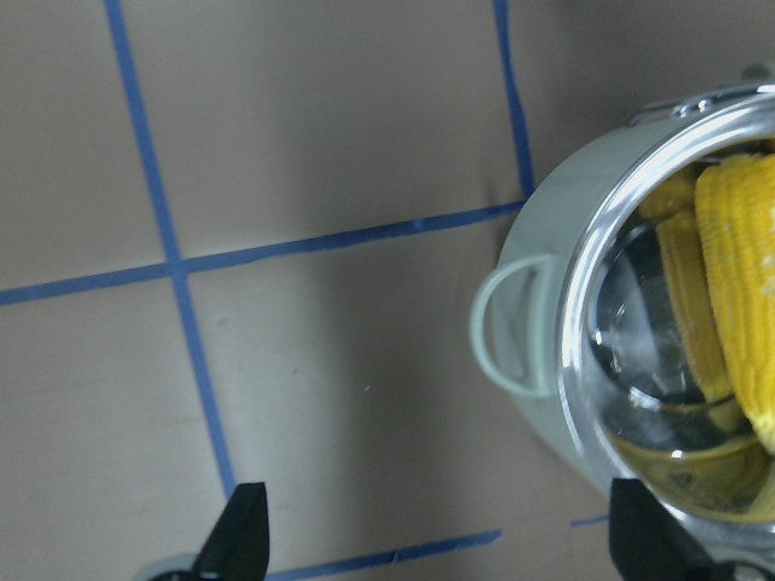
Required end-effector translation to the corn at column 682, row 265?
A: right by 174 mm / down by 52 mm / forward by 210 mm B: left by 174 mm / up by 52 mm / forward by 210 mm C: right by 174 mm / up by 52 mm / forward by 210 mm D: left by 174 mm / down by 52 mm / forward by 210 mm
=> C
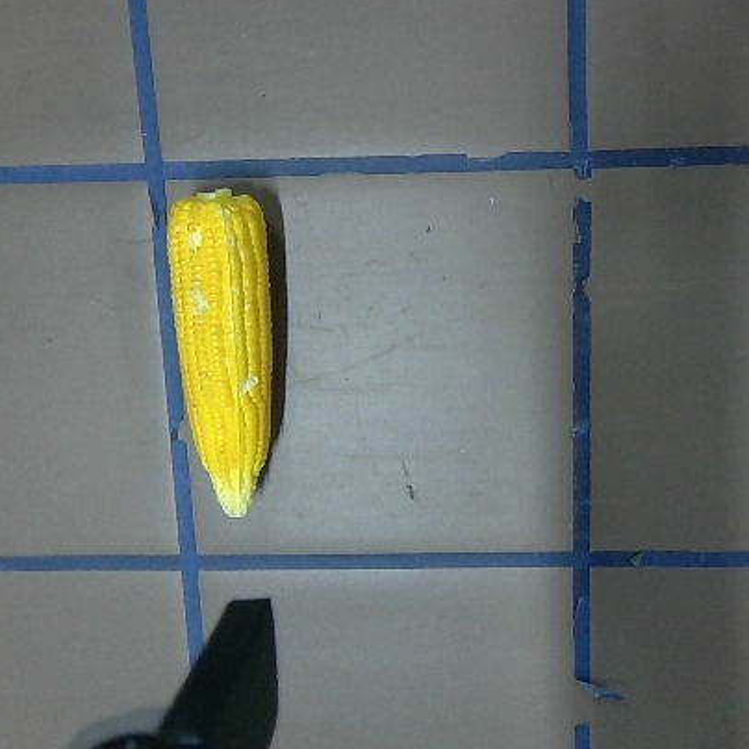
Required end-effector translation to the corn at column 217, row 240?
A: right by 141 mm / up by 60 mm / forward by 292 mm B: right by 141 mm / down by 60 mm / forward by 292 mm C: left by 141 mm / down by 60 mm / forward by 292 mm D: left by 141 mm / up by 60 mm / forward by 292 mm
=> D
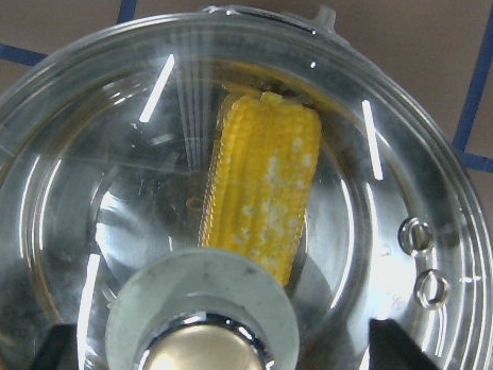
Required end-effector translation to the corn?
A: left by 28 mm / up by 47 mm / forward by 87 mm B: left by 28 mm / down by 47 mm / forward by 87 mm C: right by 28 mm / down by 47 mm / forward by 87 mm D: right by 28 mm / up by 47 mm / forward by 87 mm
=> D
